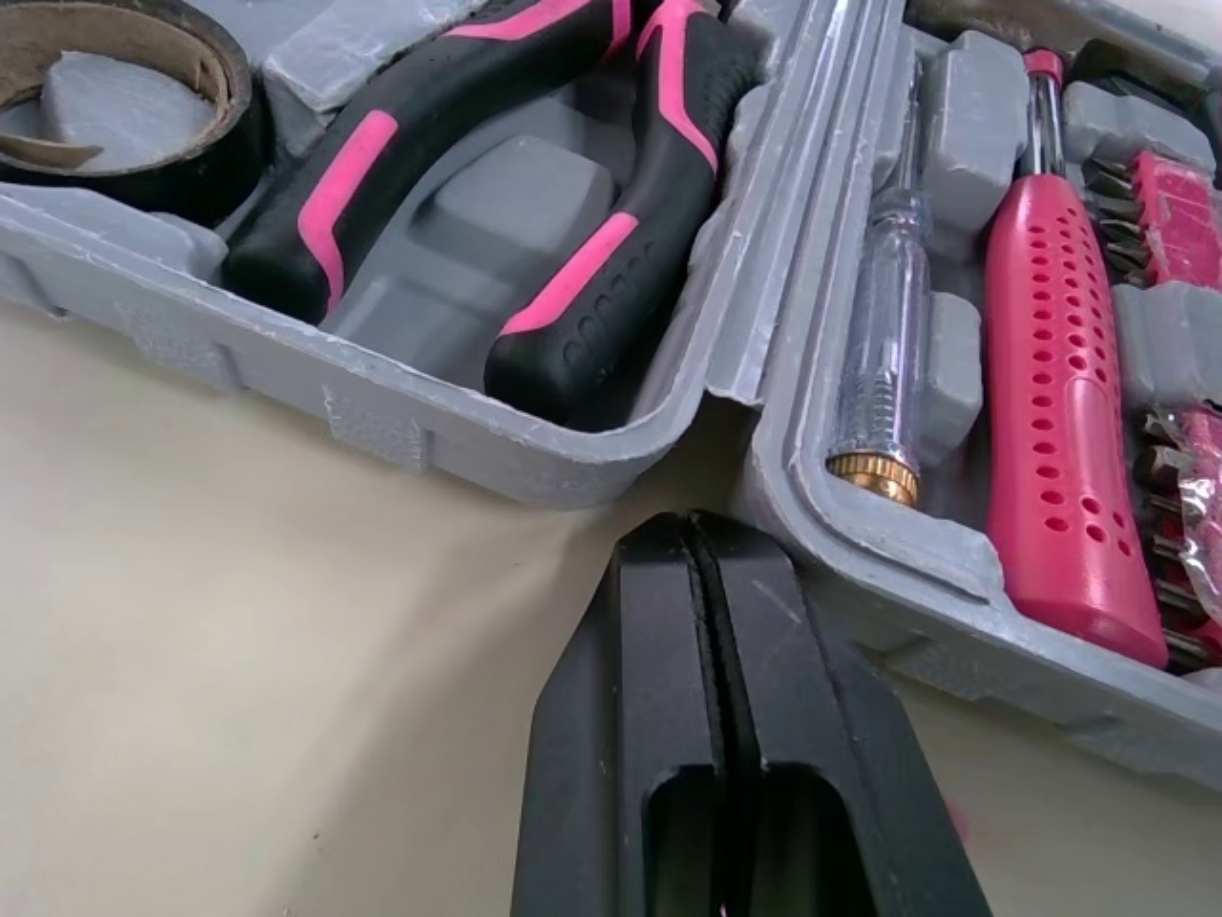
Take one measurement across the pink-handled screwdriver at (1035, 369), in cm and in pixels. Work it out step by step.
Real size ≈ 2.1 cm
Edges: (986, 377), (1118, 356)
Size in the image = √((1118 - 986)² + (377 - 356)²) = 134 px
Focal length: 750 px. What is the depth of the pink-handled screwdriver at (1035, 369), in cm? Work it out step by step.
Depth = focal length · real size / size in the image = 750 · 2.1 / 134 = 11.8 cm
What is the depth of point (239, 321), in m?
0.078
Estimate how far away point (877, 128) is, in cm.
12.6
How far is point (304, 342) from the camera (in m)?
0.078
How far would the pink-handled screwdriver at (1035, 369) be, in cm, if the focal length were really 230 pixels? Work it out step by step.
Depth = focal length · real size / size in the image = 230 · 2.1 / 134 = 3.6 cm
